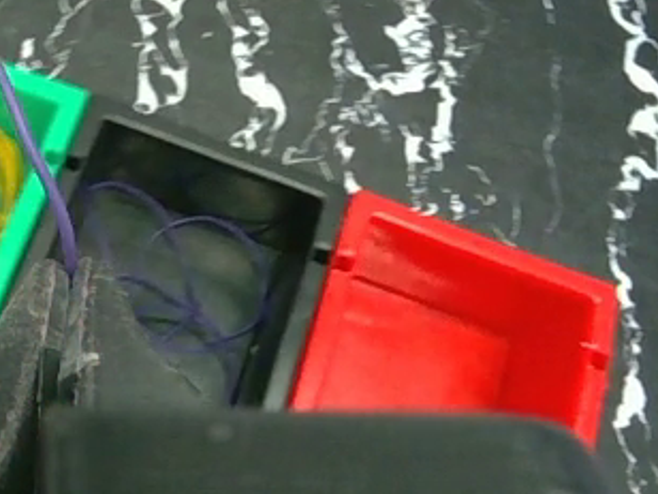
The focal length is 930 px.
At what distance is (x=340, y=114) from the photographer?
20.10 inches

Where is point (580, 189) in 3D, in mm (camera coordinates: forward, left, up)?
(535, -129, 32)

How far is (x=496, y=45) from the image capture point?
55.0 cm

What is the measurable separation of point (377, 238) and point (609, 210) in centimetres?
16.6

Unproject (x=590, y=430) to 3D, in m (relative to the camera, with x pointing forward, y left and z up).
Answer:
(0.408, -0.100, -0.072)

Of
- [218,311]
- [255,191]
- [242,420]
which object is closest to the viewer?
[242,420]

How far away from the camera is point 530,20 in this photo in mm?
562

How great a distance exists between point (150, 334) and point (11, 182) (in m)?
0.099

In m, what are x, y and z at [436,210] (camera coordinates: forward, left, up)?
(0.508, -0.053, 0.020)

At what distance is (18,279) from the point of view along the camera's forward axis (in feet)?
1.169

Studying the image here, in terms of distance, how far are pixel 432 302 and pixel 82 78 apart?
213 millimetres

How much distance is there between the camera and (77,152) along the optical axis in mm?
379

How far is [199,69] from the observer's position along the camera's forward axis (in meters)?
0.495

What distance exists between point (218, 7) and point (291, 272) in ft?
0.576

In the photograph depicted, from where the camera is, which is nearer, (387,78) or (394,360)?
(394,360)

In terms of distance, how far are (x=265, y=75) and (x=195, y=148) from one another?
12.3 cm

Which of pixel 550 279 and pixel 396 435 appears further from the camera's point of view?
pixel 550 279

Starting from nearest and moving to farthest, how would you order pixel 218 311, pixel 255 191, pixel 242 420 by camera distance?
pixel 242 420 → pixel 255 191 → pixel 218 311

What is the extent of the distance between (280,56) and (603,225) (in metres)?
0.192

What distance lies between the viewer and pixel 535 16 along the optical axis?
563mm

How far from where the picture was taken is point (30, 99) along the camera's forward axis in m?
0.385

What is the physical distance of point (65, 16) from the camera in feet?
1.586

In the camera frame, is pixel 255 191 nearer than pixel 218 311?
Yes
